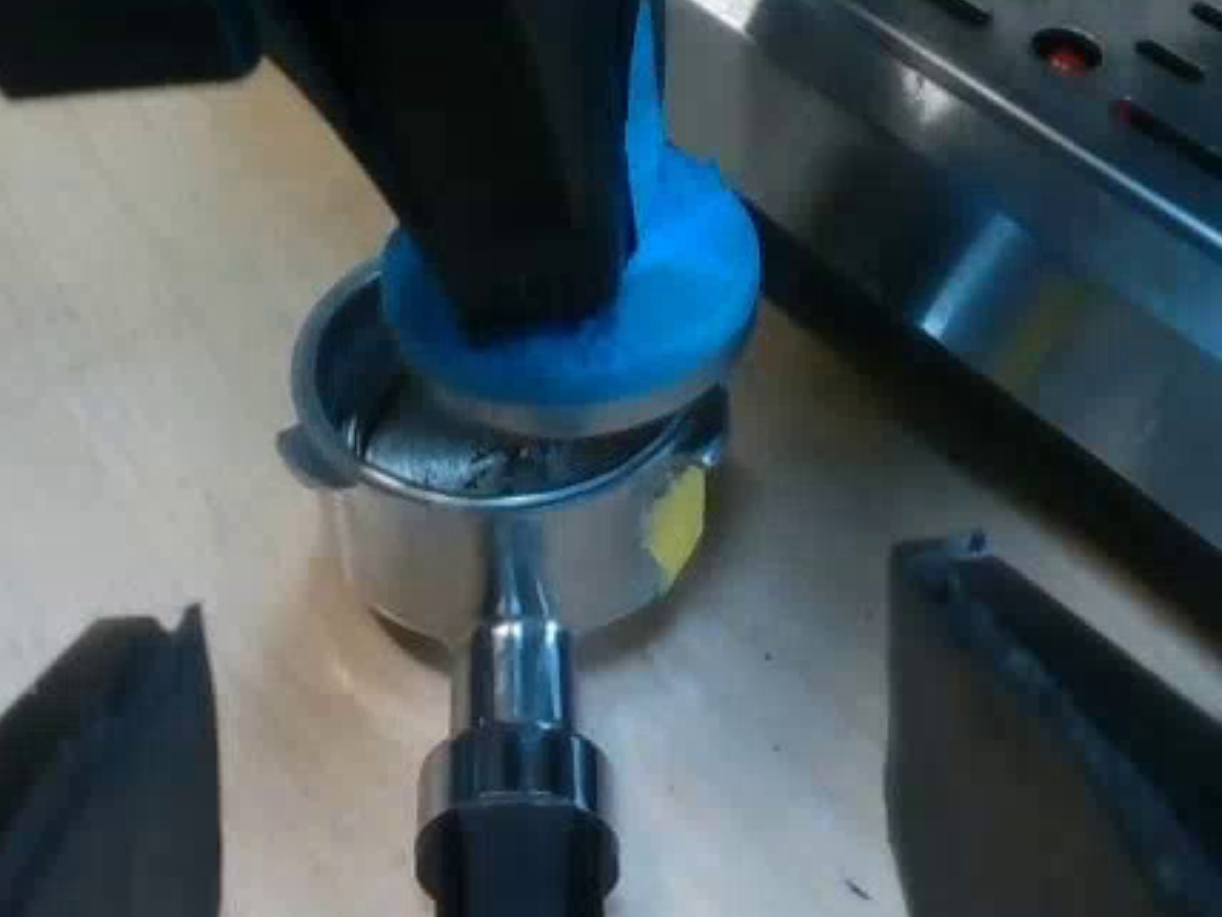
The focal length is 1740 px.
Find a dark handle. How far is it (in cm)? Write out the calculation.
Location: (521, 875)
Opposite edges: (423, 882), (612, 882)
Apparent span = 612 - 423 = 189 px
Actual span ~ 2.3 cm
Depth = focal length * actual span / apparent span = 1740 * 2.3 / 189 = 21.2 cm
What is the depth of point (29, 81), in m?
0.13
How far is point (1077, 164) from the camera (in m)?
0.26
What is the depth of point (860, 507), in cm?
28.3
